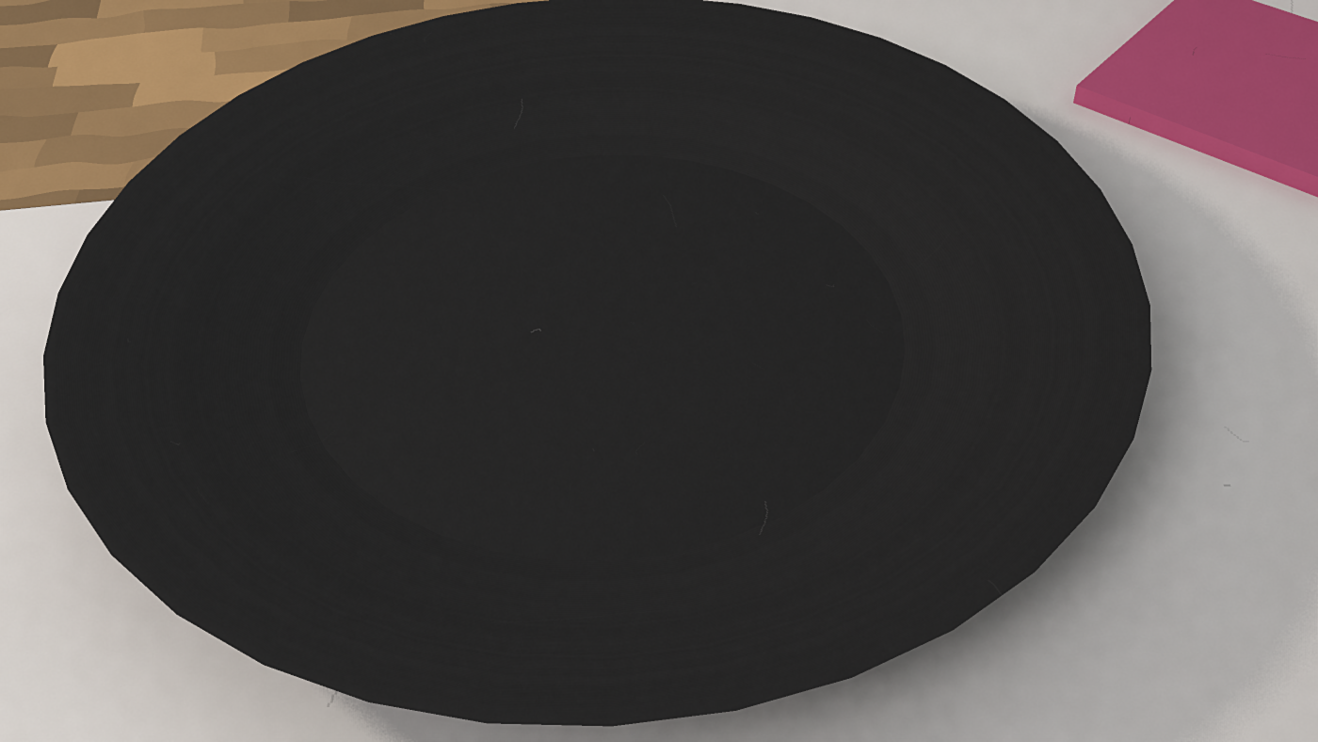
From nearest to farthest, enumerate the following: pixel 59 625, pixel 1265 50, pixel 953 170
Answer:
1. pixel 59 625
2. pixel 953 170
3. pixel 1265 50

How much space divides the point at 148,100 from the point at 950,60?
25.8 cm

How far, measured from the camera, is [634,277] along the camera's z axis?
0.415m

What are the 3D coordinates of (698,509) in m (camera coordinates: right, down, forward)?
(0.009, 0.032, 0.353)

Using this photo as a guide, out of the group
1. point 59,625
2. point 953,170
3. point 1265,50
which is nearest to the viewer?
point 59,625

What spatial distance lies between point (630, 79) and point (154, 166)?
0.142 m

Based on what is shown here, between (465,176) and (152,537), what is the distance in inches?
6.35

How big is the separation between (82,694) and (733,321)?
180 mm

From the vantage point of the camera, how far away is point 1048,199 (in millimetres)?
409

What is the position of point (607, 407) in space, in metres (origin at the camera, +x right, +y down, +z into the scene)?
(-0.013, 0.009, 0.378)

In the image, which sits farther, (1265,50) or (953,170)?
(1265,50)

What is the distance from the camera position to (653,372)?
1.271ft

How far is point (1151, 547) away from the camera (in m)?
0.348

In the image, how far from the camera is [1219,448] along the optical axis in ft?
1.214

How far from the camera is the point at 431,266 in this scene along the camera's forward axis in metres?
0.420

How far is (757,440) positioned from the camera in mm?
369

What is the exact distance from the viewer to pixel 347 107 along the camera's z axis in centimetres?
45.4

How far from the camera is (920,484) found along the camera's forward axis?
0.350 metres

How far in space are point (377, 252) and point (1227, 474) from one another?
0.228 meters

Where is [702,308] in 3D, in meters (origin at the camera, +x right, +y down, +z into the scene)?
(0.012, -0.017, 0.405)

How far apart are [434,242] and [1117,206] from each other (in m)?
0.195

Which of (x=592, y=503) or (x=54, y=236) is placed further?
(x=54, y=236)

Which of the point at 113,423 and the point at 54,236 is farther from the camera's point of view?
the point at 54,236
